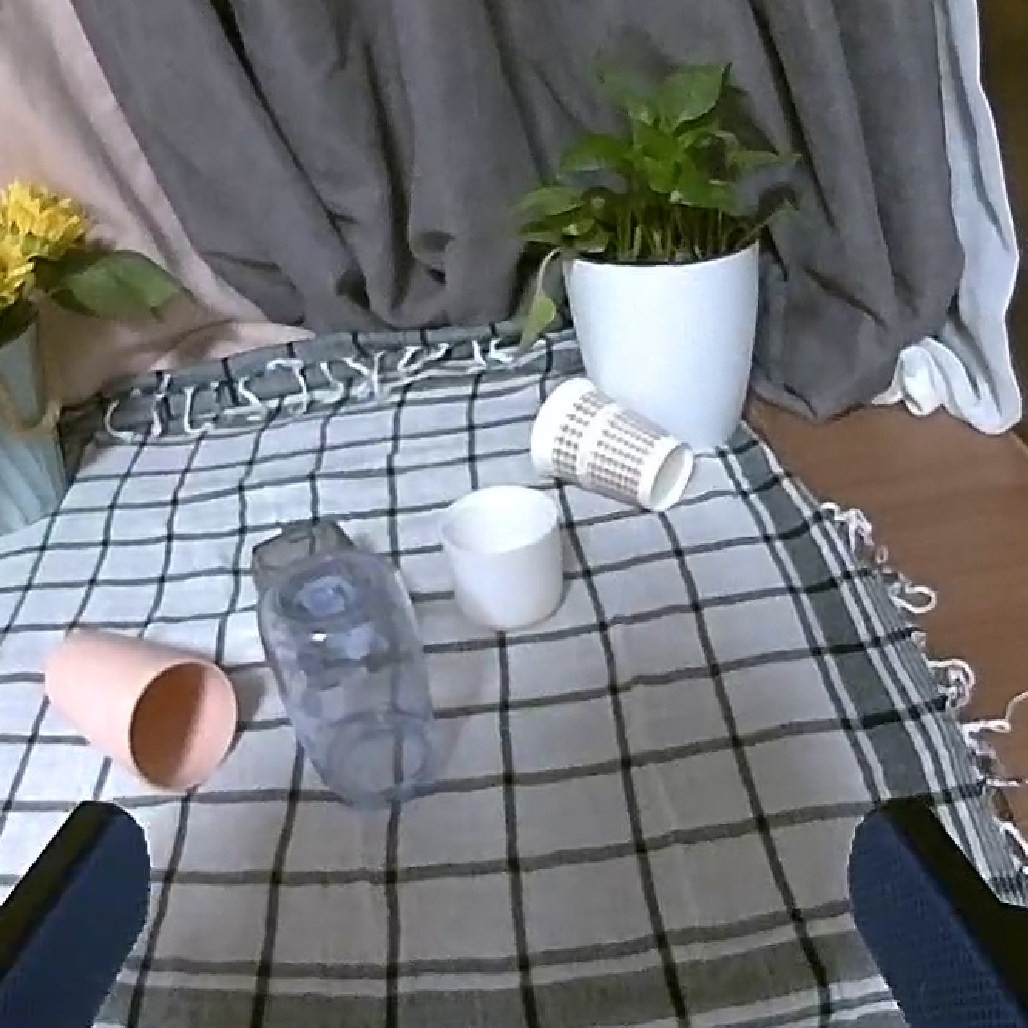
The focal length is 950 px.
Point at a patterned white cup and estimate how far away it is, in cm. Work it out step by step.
Position in the image: (608, 443)
Opposite edges: (539, 410), (678, 501)
Apparent size = sqrt((678 - 539)^2 + (501 - 410)^2) = 166 px
Actual size: about 11.2 cm
Depth = focal length * actual size / apparent size = 950 * 11.2 / 166 = 64.1 cm
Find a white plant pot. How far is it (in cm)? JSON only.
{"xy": [661, 349], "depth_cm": 62.9}
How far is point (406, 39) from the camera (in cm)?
62.8
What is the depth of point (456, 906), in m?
0.408
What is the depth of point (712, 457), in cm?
67.8
